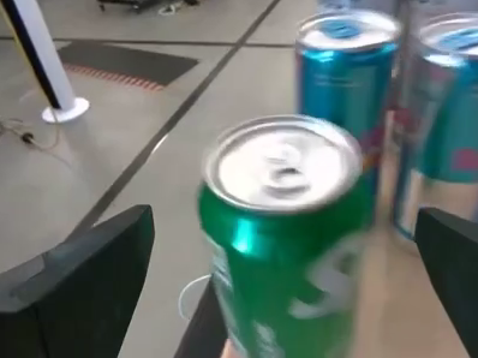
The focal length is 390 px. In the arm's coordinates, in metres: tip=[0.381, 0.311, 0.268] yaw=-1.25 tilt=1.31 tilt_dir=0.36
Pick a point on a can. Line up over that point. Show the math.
Can: pixel (286, 234)
Spot straight below the gripper: (294, 281)
Error right in the image ≈ -0.001 m
Error up in the image ≈ 0.008 m
Image right, in the arm's axes = (cos(yaw), sin(yaw)) = (cos(-1.25), sin(-1.25)) = (0.315, -0.949)
Image up, in the arm's axes = (-sin(yaw), cos(yaw)) = (0.949, 0.315)
Move = error right * image right + error up * image up = -0.001 * (0.315, -0.949) + 0.008 * (0.949, 0.315) = (0.007, 0.003) m
Target = tip + move = (0.381, 0.311) + (0.007, 0.003) = (0.388, 0.314) m
Length of the move = sqrt(0.007^2 + 0.003^2) = 0.008 m
Lined up to begin with (within 0.02 m)? 0.008 < 0.02, so yes
